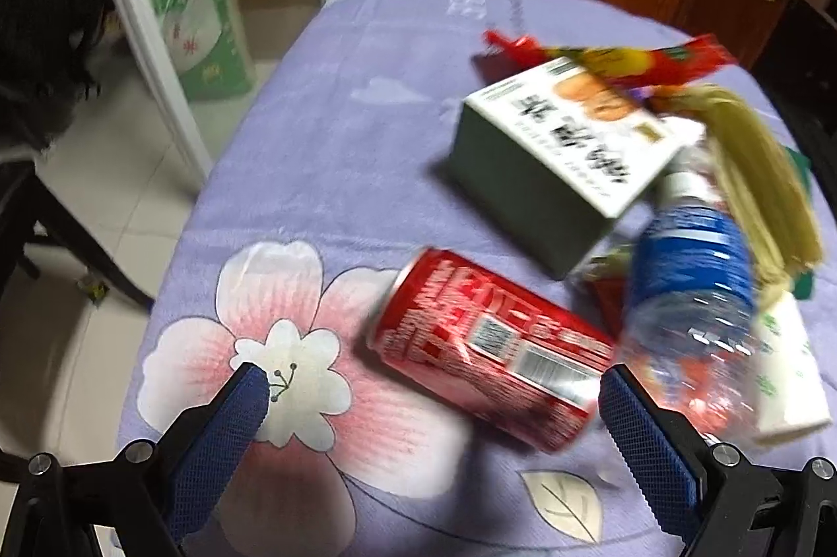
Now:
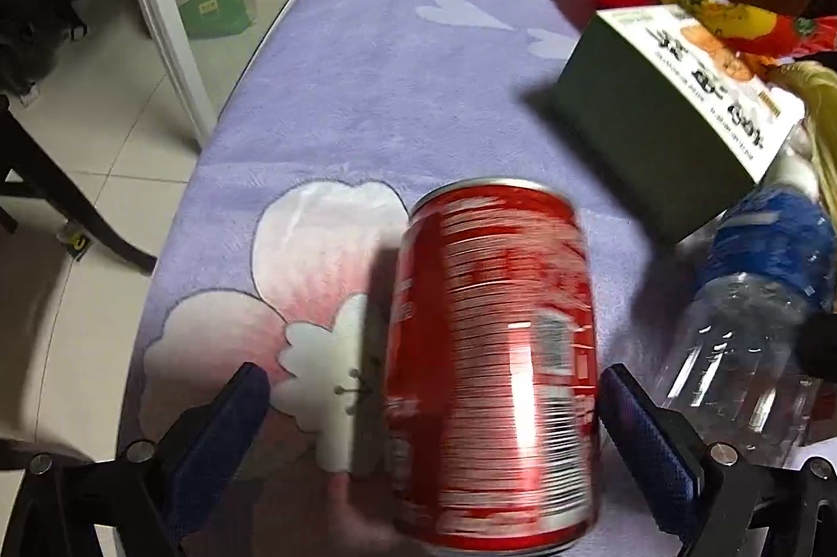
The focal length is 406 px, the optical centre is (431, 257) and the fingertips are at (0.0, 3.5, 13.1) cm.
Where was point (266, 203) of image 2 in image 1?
[227, 257]
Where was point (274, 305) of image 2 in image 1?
[229, 327]
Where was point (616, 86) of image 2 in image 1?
[485, 150]
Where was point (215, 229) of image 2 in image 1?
[193, 276]
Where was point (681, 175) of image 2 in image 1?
[549, 218]
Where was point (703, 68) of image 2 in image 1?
[568, 121]
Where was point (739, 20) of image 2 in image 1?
[618, 61]
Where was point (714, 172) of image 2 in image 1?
[572, 215]
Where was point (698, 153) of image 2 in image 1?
[557, 201]
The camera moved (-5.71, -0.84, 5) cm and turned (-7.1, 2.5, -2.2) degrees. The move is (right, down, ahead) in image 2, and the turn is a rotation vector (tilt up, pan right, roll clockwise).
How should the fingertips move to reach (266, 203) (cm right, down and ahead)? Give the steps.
In image 1: (227, 257)
Lens distortion: too large to triangulate
Depth ≈ 15.1 cm
Right of the camera ≈ -6.5 cm
Down from the camera ≈ -2.1 cm
Offset = (right, down, depth) - fingertips = (-6.5, -2.1, 15.1) - (0.0, 3.5, 13.1) = (-6.5, -5.6, 2.0) cm
Between the fingers? no
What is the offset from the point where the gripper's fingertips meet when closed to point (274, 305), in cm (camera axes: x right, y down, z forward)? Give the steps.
In image 1: (229, 327)
Lens distortion: too large to triangulate
Depth ≈ 13.7 cm
Right of the camera ≈ -5.6 cm
Down from the camera ≈ 1.7 cm
Offset = (right, down, depth) - fingertips = (-5.6, 1.7, 13.7) - (0.0, 3.5, 13.1) = (-5.6, -1.8, 0.6) cm
Between the fingers? no
